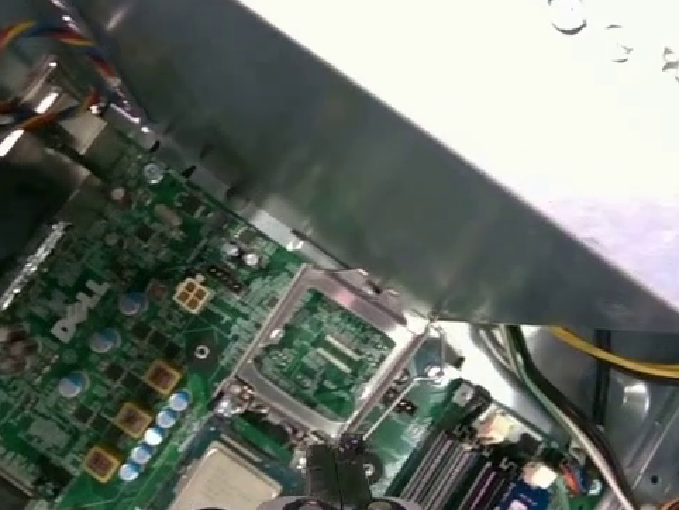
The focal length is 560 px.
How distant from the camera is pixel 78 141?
0.182m

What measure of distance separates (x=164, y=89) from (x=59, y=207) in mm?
62

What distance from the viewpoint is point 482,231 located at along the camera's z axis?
3.79 inches

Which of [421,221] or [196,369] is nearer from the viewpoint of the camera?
[421,221]

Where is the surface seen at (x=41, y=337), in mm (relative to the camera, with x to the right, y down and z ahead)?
(-110, 31, 199)

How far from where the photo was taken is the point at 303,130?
10.7cm

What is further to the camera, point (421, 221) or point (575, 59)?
point (421, 221)

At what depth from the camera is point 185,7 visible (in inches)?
3.49

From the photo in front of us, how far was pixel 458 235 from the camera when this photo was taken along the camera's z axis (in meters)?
0.106

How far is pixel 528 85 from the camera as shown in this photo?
78 mm

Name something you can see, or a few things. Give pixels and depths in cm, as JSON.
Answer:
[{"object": "pale silver square cpu", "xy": [224, 485], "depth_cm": 19.6}]

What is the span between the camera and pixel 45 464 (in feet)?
0.634

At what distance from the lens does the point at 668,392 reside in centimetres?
23.7

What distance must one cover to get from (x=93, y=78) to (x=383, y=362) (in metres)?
0.141

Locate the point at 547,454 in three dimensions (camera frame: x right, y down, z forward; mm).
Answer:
(77, 74, 213)

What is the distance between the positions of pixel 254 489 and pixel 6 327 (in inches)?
4.27

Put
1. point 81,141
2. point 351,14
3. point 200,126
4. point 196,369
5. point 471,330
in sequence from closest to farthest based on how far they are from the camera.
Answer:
1. point 351,14
2. point 200,126
3. point 81,141
4. point 196,369
5. point 471,330
